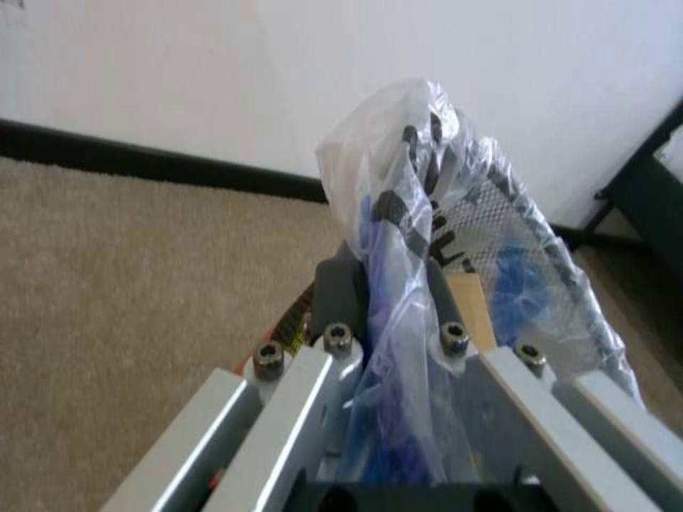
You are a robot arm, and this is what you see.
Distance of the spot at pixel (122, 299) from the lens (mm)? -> approx. 507 millimeters
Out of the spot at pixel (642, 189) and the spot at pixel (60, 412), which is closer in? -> the spot at pixel (60, 412)
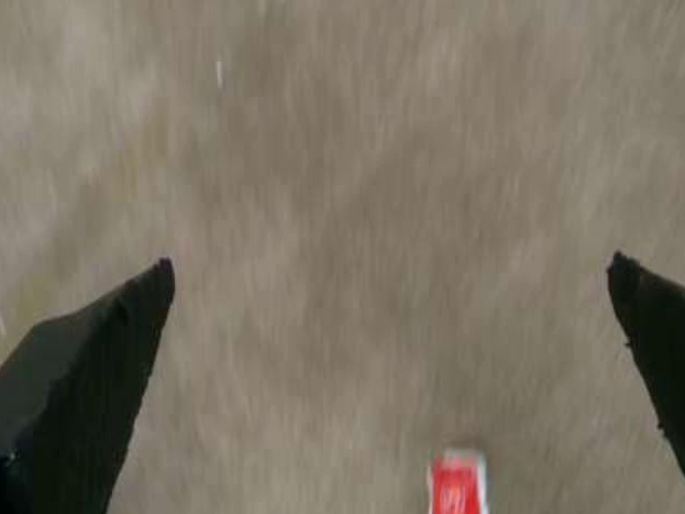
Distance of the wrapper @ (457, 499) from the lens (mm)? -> approx. 368 millimeters
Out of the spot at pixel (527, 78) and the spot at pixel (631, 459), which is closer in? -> the spot at pixel (631, 459)
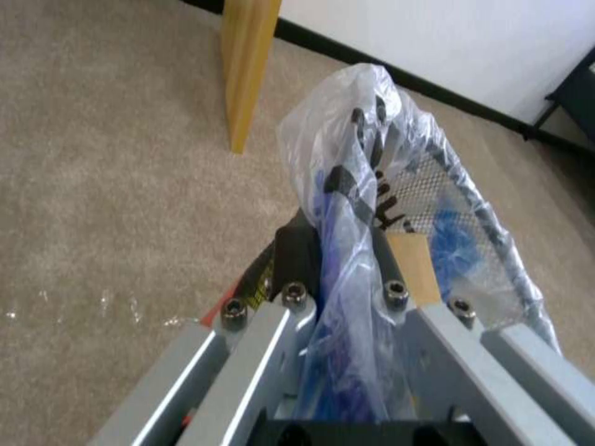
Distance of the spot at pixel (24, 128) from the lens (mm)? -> approx. 495 millimeters
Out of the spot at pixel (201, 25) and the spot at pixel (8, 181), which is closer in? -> the spot at pixel (8, 181)
